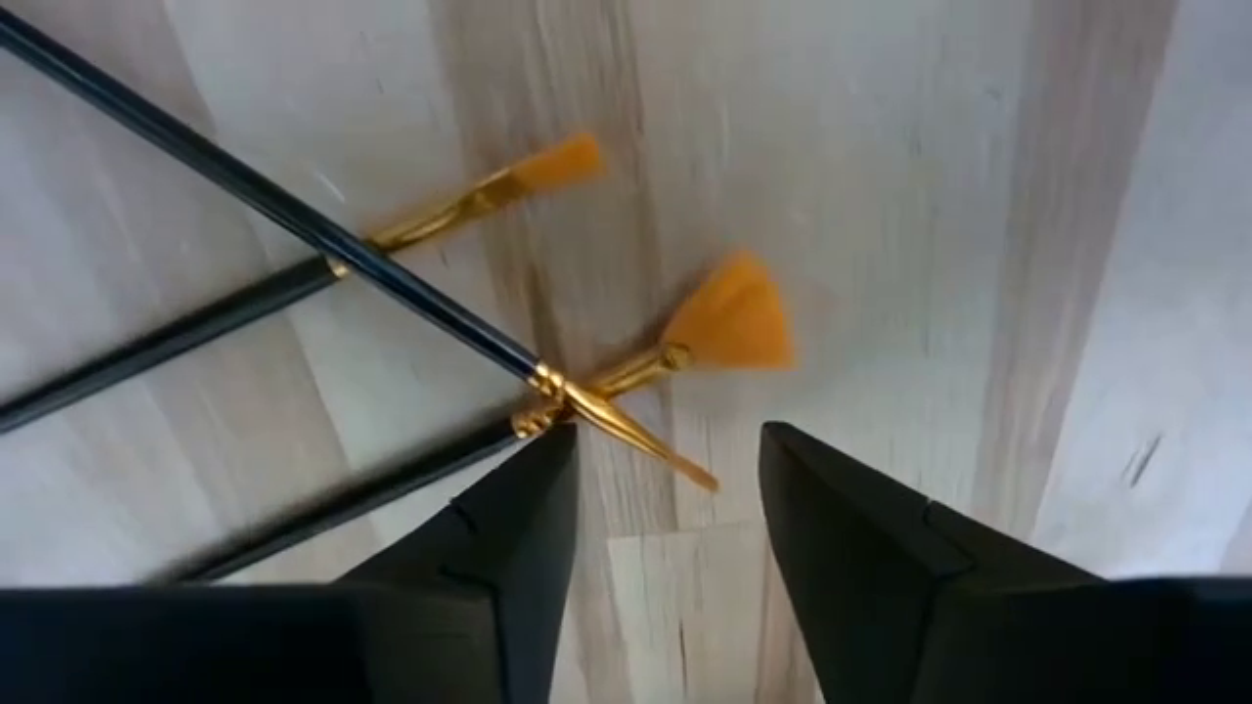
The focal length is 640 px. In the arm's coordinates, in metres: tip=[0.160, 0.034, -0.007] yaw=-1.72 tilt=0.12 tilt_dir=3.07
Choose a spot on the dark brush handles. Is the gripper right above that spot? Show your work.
Dark brush handles: at (229, 171)
Going straight down, the gripper lands at: (681, 436)
Gap right in the image ≈ -0.065 m
Gap up in the image ≈ 0.048 m
Image right, in the arm's axes = (cos(yaw), sin(yaw)) = (cos(-1.72), sin(-1.72)) = (-0.149, -0.989)
Image up, in the arm's axes = (-sin(yaw), cos(yaw)) = (0.989, -0.149)
Move = gap right · image right + gap up · image up = -0.065 · (-0.149, -0.989) + 0.048 · (0.989, -0.149) = (0.057, 0.057) m
Goal = tip + move = (0.160, 0.034) + (0.057, 0.057) = (0.217, 0.091) m
Distance to move = √(0.057² + 0.057²) = 0.081 m
Lined up (within 0.02 m)? 0.081 ≥ 0.02, so no
